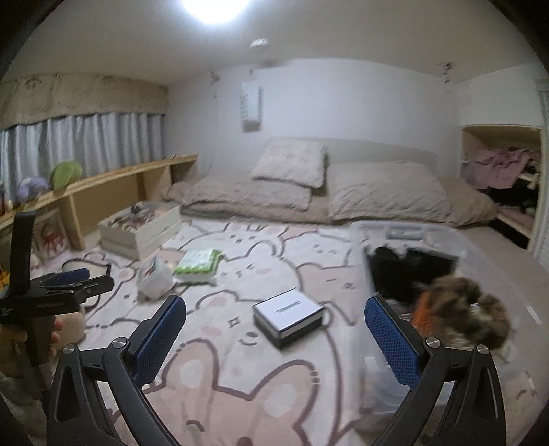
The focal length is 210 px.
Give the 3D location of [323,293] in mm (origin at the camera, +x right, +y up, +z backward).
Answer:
(119, -145, -520)

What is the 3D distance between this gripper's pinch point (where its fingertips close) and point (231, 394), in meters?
0.26

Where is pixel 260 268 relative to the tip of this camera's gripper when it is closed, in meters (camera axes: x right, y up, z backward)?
(-0.048, -0.061, -0.504)

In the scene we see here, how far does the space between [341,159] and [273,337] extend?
119.8 centimetres

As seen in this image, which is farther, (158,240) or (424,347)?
(158,240)

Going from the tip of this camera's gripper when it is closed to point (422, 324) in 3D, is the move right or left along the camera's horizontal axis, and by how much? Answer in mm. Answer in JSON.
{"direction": "right", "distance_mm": 176}

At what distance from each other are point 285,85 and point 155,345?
1.47 metres

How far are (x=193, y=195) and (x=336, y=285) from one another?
0.87m

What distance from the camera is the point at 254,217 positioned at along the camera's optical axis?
1.02m

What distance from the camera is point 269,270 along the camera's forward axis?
623mm

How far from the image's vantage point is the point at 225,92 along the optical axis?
120.6cm

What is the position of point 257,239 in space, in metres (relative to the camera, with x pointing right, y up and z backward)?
(-0.075, -0.014, -0.820)

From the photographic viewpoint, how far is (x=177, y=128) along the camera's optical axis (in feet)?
4.50

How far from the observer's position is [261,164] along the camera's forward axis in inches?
44.40

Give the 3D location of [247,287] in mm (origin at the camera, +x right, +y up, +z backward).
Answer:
(-76, -136, -552)

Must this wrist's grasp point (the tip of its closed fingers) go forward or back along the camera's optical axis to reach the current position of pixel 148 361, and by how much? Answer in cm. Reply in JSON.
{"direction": "back", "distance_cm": 6.5}

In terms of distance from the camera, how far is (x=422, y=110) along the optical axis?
980mm

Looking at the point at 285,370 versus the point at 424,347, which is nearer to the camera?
the point at 424,347

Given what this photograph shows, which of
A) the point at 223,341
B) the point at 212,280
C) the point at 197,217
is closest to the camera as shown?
the point at 223,341

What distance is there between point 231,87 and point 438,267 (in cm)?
152.4

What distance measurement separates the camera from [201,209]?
1053 millimetres

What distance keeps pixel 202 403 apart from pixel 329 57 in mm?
1656

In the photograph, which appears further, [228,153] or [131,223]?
[228,153]

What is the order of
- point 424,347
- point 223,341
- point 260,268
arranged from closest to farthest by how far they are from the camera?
point 424,347
point 223,341
point 260,268

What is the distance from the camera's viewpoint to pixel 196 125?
1341 millimetres

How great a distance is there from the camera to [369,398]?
0.715 feet

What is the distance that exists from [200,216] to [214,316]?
72.5 cm
